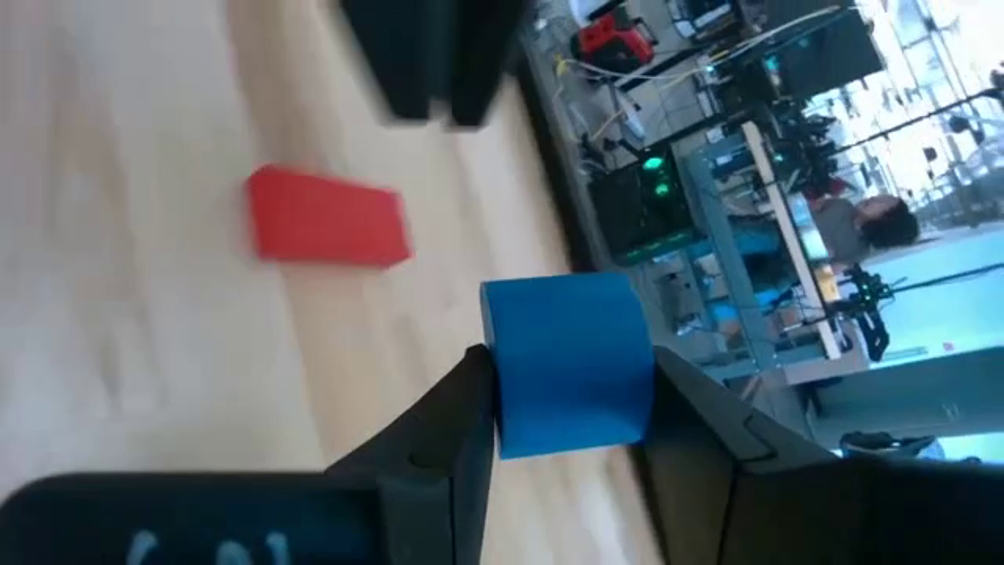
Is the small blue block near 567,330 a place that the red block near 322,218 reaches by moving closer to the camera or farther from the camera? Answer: Closer
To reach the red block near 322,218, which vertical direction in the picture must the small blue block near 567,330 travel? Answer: Up
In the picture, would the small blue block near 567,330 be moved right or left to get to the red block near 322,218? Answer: Left
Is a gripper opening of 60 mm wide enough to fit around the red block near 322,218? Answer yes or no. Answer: Yes
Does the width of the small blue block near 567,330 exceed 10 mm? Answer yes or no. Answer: Yes
